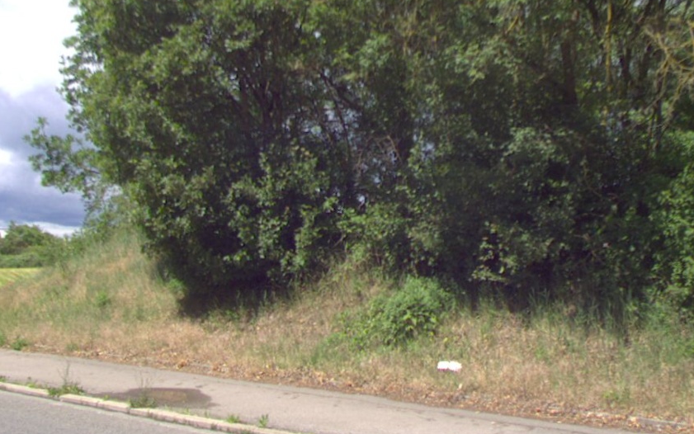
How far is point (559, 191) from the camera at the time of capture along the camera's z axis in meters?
11.3

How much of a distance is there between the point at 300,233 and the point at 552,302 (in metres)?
4.34

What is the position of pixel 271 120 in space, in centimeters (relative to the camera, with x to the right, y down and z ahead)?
(-138, -170, 1485)

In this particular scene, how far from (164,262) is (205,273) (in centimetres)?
114

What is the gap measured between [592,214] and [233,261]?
538 centimetres

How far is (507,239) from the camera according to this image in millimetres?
11101

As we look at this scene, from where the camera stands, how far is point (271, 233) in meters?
12.9

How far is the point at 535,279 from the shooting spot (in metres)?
10.4

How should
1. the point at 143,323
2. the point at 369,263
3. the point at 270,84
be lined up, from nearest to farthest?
the point at 369,263, the point at 143,323, the point at 270,84

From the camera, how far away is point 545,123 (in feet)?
37.8

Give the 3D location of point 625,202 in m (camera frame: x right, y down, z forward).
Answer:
(3.60, -0.18, 10.84)

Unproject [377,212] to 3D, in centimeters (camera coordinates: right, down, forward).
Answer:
(51, -7, 1373)

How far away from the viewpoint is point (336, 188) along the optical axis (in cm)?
1335

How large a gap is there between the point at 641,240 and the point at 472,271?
2.16 meters

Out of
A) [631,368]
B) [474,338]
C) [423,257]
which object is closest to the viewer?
[631,368]

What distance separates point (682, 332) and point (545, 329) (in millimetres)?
1614

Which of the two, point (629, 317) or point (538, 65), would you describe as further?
point (538, 65)

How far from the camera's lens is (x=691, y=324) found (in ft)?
29.5

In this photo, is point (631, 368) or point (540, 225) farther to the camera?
point (540, 225)

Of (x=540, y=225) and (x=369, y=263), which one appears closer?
(x=540, y=225)

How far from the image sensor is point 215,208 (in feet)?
42.5

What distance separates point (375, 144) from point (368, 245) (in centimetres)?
162

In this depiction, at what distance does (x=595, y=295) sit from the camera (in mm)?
10134
